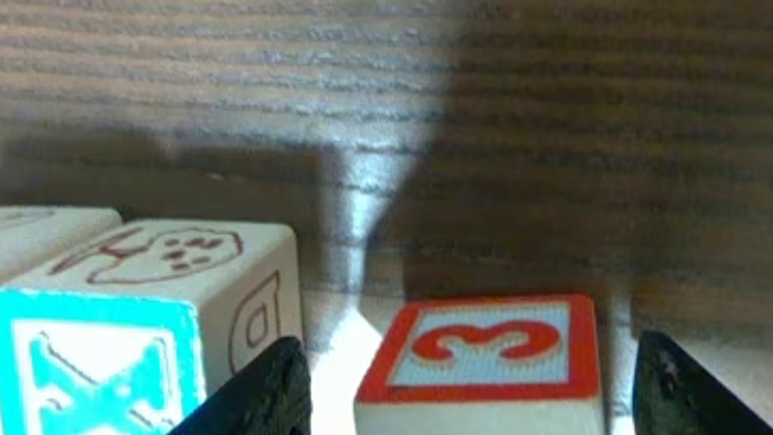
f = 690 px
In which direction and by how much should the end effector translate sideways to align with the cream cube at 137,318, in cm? left by 4 cm
